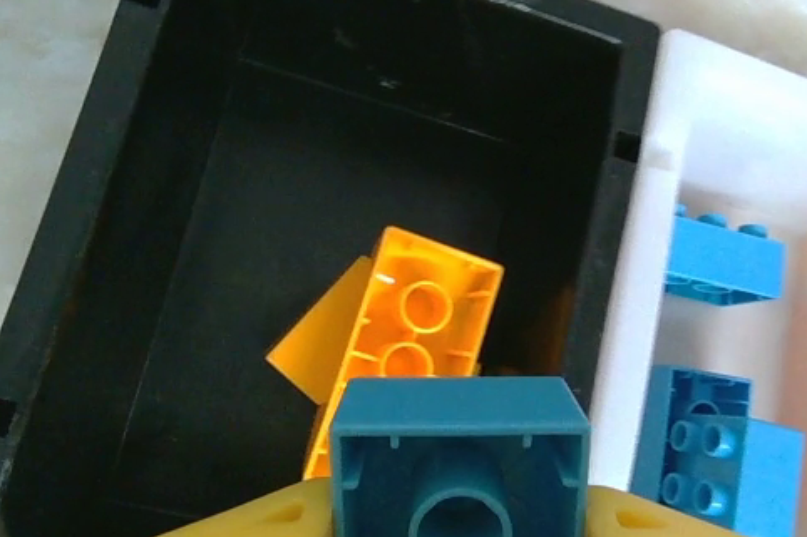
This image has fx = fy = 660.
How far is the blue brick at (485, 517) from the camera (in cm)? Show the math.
Physical size ~ 3.0 cm
Edge pixels: (334, 519), (583, 517)
Apparent size = sqrt((583 - 334)**2 + (519 - 517)**2) = 249 px
Depth = focal length * physical size / apparent size = 660 * 3.0 / 249 = 8.0 cm
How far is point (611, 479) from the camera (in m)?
0.148
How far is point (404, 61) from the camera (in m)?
0.193
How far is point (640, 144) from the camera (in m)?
0.159
